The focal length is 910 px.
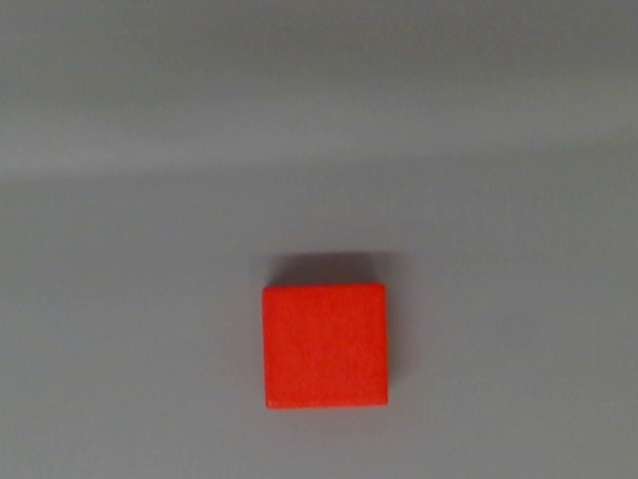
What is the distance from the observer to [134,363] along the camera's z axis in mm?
343

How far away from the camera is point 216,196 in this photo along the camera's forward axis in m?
0.345

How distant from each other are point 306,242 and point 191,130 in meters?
0.060

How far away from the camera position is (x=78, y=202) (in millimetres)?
344

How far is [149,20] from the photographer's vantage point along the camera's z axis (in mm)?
345

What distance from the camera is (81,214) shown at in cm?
34.4

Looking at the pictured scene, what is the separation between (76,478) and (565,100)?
0.765ft

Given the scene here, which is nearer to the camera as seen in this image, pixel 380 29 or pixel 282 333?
pixel 282 333

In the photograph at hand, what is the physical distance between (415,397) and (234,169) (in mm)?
111

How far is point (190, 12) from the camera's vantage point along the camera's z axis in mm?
345

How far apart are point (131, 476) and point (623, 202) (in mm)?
214

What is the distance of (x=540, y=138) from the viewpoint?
0.349m

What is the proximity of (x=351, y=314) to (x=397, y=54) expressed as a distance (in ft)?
0.328

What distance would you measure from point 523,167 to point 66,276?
0.583ft

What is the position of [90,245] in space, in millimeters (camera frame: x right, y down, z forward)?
(-86, 2, 344)

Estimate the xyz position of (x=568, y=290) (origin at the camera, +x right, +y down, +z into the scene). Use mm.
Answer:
(95, 19, 348)

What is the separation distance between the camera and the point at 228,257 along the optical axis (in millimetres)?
345

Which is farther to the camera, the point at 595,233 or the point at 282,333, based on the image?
the point at 595,233

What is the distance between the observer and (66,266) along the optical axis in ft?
1.126

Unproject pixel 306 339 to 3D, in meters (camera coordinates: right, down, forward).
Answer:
(-0.005, 0.036, 0.326)
